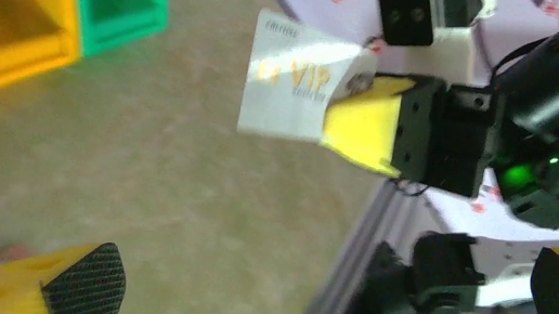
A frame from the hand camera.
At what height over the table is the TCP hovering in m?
The drop is 0.288 m.
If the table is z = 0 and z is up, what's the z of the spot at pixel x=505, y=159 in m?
Its height is 0.268 m.
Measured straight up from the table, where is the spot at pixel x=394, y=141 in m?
Its height is 0.259 m.
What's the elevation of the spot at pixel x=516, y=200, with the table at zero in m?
Its height is 0.260 m.
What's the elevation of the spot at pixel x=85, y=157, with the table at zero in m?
It's 0.000 m up.
